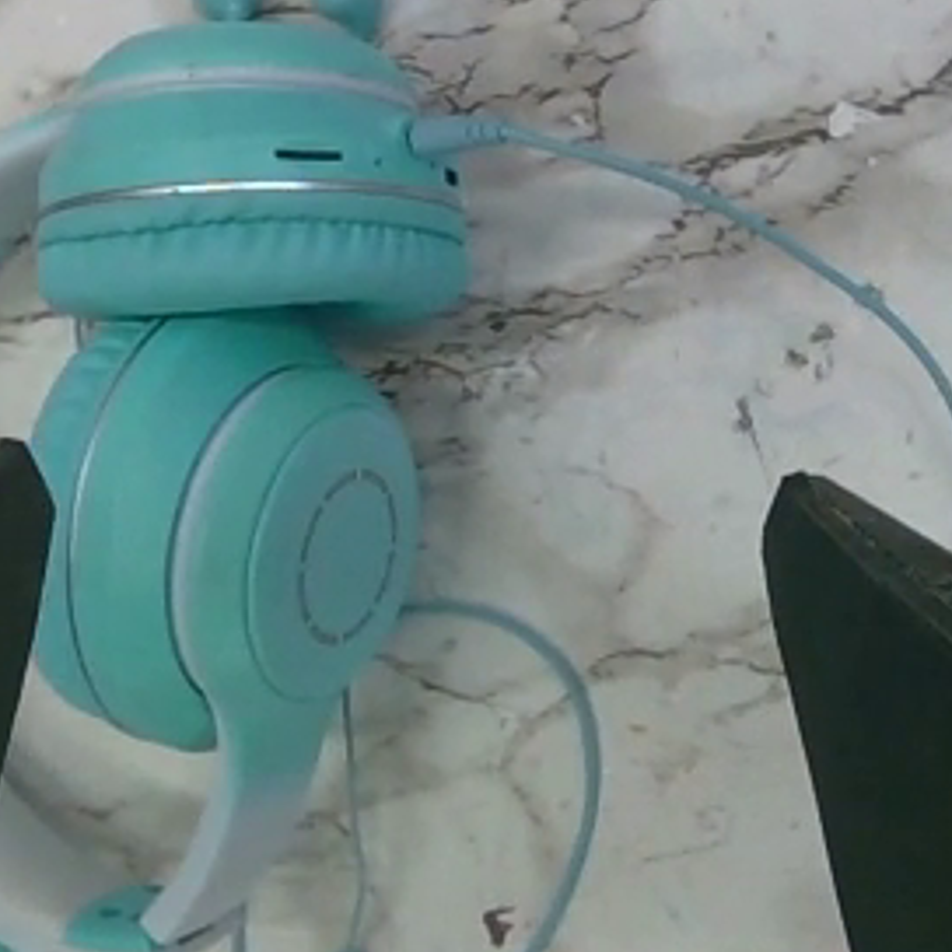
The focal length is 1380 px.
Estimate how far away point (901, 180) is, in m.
0.284
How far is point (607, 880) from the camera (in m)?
0.291
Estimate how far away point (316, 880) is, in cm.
30.8
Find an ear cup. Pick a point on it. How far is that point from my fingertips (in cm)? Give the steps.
Where the fingertips would meet: pixel (387, 515), depth ≈ 14.9 cm
Ear cup: pixel (232, 169), depth ≈ 24.3 cm
Forward = object depth − fingertip depth = 24.3 − 14.9 = 9.4 cm
Right of the fingertips ≈ -3.1 cm
Down from the fingertips ≈ -4.9 cm
Distance = √(forward² + right² + down²) = √(9.4² + (-3.1)² + (-4.9)²) = 11.0 cm
